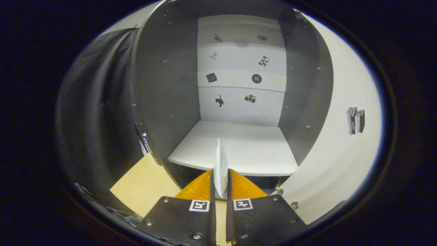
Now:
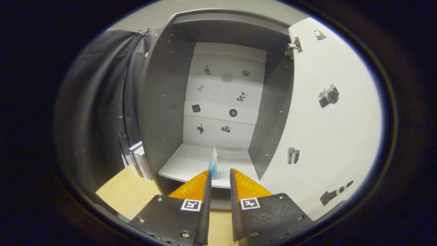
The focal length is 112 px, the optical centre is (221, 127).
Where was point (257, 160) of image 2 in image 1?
[294, 136]
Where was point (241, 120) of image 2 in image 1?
[267, 86]
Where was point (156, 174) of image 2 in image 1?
[166, 161]
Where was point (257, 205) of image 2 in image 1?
on the gripper
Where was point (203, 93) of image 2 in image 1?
[217, 60]
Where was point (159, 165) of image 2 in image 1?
[169, 150]
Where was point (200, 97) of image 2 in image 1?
[214, 65]
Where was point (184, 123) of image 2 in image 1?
[200, 98]
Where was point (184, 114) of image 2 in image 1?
[199, 86]
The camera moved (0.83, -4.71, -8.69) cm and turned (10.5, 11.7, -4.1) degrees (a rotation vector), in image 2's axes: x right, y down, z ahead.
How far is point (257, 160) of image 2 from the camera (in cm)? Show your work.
In image 1: (294, 136)
Lens distortion: too large to triangulate
Depth by eye: about 39.7 cm
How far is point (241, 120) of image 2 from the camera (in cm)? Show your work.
In image 1: (267, 86)
Lens distortion: too large to triangulate
Depth by eye: about 51.0 cm
